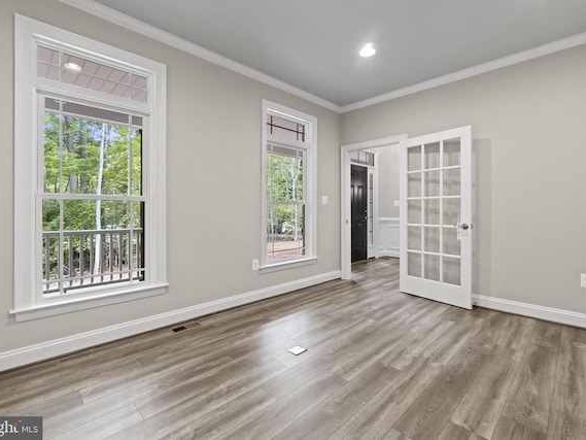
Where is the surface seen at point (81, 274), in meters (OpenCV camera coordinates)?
(-1.88, 0.49, 2.69)

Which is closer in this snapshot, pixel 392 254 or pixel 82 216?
pixel 82 216

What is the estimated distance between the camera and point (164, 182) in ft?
9.60

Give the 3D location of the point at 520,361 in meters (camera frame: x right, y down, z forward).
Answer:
(1.73, 1.07, 2.19)

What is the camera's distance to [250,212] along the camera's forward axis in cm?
368

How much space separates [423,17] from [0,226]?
12.3ft

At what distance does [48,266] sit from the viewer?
8.27 ft

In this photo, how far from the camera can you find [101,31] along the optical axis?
256cm

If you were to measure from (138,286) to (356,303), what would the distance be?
2.40m

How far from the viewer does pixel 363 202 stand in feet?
21.9

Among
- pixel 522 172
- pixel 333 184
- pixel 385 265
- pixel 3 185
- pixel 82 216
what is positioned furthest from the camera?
pixel 385 265

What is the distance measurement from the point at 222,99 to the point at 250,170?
2.80 ft

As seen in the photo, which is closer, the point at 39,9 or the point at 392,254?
the point at 39,9

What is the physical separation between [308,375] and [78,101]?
2.82 meters

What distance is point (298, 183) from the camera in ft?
14.6

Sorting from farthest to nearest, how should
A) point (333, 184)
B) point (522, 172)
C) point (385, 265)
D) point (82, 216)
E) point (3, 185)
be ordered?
point (385, 265) > point (333, 184) > point (522, 172) > point (82, 216) > point (3, 185)

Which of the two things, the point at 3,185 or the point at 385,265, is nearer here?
the point at 3,185

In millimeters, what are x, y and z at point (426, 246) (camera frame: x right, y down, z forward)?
(1778, 355, 3873)

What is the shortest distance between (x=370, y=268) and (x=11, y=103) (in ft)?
17.6

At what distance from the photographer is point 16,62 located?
220 cm

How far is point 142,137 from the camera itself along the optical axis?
2888 mm

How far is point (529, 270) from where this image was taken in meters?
3.13

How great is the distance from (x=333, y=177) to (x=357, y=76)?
157cm
